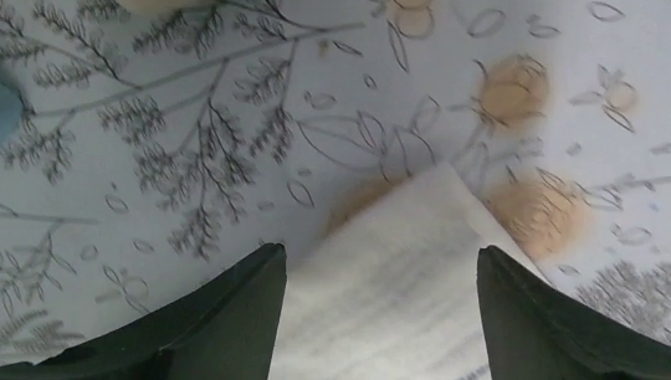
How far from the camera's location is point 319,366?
18.3cm

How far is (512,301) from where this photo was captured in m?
0.10

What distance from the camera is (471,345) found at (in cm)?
17.3

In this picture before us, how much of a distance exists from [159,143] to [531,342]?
0.382ft

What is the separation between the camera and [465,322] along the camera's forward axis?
0.17 m

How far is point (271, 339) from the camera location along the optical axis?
0.14 m

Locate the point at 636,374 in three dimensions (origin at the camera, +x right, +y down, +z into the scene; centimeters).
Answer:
(3.4, 2.1, 5.7)

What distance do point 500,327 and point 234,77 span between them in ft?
0.31

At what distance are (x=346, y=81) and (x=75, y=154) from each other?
0.273 ft

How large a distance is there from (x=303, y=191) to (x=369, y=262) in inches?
1.20

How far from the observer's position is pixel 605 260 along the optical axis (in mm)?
157

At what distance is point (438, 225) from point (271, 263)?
0.177 feet

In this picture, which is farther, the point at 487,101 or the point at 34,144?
the point at 34,144

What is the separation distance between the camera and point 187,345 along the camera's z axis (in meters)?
0.08

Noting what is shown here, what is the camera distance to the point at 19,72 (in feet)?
0.52

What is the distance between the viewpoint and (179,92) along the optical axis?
0.15m

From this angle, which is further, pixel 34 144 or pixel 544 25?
pixel 34 144

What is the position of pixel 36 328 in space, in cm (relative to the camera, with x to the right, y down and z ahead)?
(-10.0, 4.7, 19.0)

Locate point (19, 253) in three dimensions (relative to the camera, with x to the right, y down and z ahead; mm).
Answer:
(-99, 20, 179)

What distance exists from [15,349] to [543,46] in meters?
0.20

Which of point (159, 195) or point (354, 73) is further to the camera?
point (159, 195)
